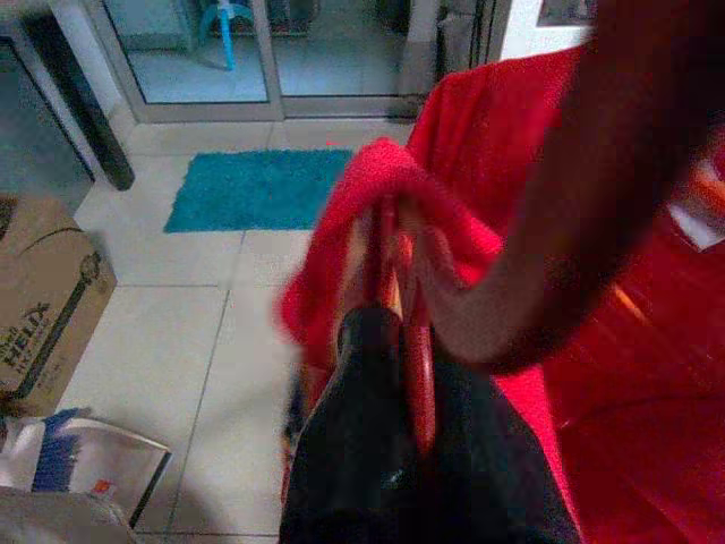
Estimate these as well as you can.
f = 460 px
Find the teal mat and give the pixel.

255,188

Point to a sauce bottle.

I can't tell, because I don't see any sauce bottle.

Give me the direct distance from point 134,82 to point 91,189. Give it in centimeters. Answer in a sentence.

As the crow flies, point 134,82 to point 91,189 is 32.7 centimetres.

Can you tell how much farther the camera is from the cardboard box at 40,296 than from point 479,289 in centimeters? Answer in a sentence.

Seen from the camera, the cardboard box at 40,296 lies further off than point 479,289 by about 75.7 centimetres.

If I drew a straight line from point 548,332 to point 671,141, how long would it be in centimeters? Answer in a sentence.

A string stretched from point 548,332 to point 671,141 would measure 2.7 centimetres.

